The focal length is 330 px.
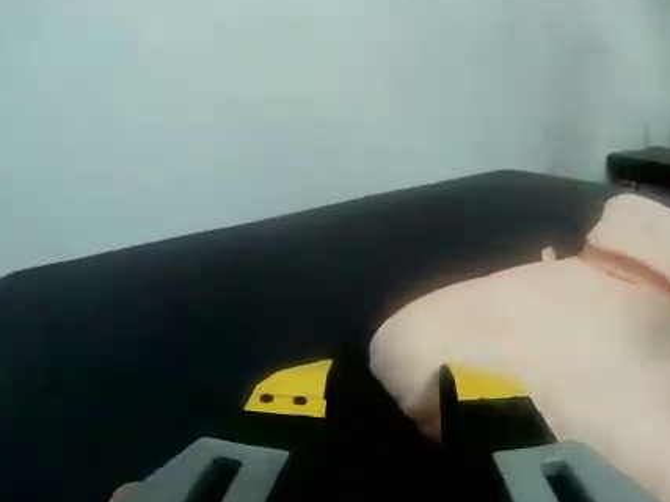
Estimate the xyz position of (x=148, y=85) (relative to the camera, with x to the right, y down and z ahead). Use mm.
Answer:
(-268, -212, 362)

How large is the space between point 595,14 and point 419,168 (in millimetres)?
942

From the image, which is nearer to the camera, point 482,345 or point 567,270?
point 482,345

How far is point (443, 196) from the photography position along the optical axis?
0.480 metres

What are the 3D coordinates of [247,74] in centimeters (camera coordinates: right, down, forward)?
(-13.5, -24.4, 41.5)

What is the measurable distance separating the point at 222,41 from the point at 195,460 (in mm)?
484

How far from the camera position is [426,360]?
0.123 metres

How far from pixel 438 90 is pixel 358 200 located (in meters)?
0.268

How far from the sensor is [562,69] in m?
0.657

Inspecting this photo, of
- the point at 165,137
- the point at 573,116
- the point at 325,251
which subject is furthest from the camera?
the point at 573,116

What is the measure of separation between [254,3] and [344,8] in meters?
0.148

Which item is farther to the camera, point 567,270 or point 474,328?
point 567,270

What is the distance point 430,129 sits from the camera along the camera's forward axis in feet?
1.861

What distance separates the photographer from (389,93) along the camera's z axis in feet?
1.684

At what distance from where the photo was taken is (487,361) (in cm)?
11.7

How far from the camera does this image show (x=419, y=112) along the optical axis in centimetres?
54.6

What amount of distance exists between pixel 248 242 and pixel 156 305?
0.152 meters

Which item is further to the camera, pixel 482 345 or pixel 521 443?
pixel 482 345

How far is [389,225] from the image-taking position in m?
0.384

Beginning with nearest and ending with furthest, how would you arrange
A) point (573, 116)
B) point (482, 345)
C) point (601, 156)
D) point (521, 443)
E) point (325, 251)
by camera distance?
point (521, 443)
point (482, 345)
point (325, 251)
point (573, 116)
point (601, 156)

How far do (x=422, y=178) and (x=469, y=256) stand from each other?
35.3cm

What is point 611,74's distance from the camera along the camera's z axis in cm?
76.0

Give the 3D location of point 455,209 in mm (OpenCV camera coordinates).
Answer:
(157, -54, 411)
